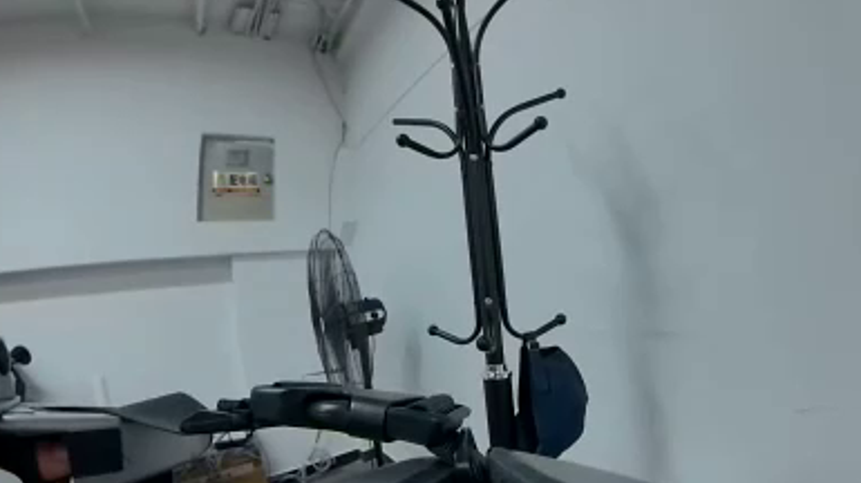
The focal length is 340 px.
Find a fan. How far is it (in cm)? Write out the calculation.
Pixel: (345, 318)
Edge pixels: (311, 312), (382, 303)
Apparent size = √((382 - 311)² + (312 - 303)²) = 72 px
Actual size ≈ 33.2 cm
Depth = focal length × actual size / apparent size = 340 × 33.2 / 72 = 156.8 cm
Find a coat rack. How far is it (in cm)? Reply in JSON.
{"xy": [475, 139], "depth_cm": 57.7}
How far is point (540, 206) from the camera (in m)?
1.03
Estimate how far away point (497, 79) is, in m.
1.14
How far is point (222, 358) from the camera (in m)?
1.87
